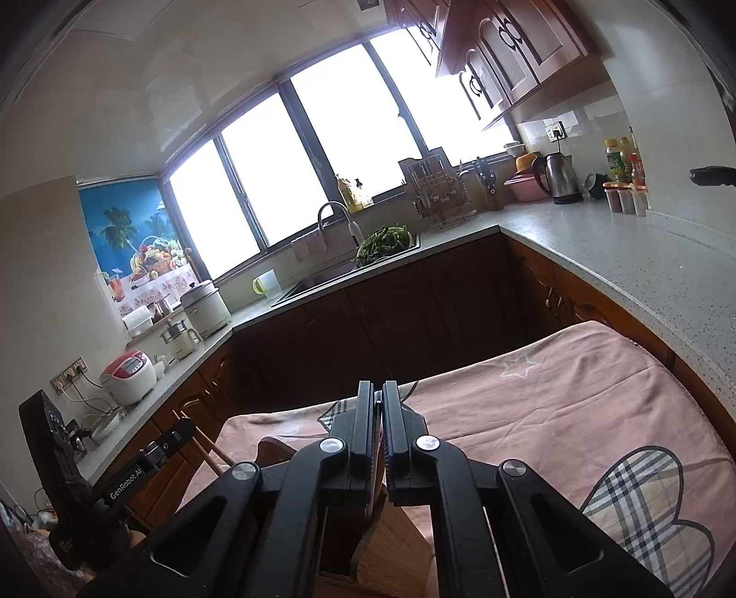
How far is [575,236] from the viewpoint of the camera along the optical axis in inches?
23.32

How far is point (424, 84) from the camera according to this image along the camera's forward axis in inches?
54.76

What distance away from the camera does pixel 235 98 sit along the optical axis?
4.690 ft

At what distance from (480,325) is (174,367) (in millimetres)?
1540

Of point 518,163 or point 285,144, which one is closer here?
point 518,163

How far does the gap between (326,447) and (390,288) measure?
1.15 m

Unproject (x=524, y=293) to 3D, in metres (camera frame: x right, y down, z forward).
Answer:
(0.576, -0.086, 0.978)

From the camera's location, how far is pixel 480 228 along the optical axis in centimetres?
107.5

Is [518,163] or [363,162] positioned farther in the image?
[363,162]

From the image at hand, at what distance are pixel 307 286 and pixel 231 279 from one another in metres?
0.80

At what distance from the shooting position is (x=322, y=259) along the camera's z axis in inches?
68.87

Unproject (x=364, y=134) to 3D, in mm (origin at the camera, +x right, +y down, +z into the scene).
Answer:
(-67, -1198, 1600)

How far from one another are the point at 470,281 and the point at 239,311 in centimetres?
155.0

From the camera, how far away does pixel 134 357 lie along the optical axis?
3.149ft

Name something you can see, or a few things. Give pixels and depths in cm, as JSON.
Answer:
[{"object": "holder", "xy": [396, 538], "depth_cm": 14.8}]

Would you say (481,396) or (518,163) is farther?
(518,163)

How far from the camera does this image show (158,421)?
834mm

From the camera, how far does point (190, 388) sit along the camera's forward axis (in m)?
1.05
